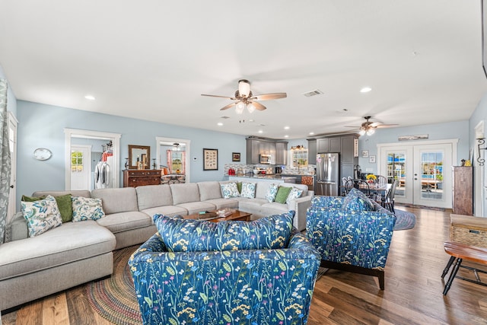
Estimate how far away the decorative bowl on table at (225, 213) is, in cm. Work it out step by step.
Opposite edges: (216, 213), (235, 210)
True size ≈ 33.5 cm
Apparent size = √((235 − 216)² + (213 − 210)²) = 19 px
Focal length ≈ 210 px
Depth = focal length × true size / apparent size = 210 × 33.5 / 19 = 370.3 cm
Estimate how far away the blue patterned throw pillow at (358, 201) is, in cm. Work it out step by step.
Opposite edges: (342, 206), (374, 206)
True size ≈ 36.7 cm
Apparent size = 374 − 342 = 32 px
Depth = focal length × true size / apparent size = 210 × 36.7 / 32 = 240.8 cm
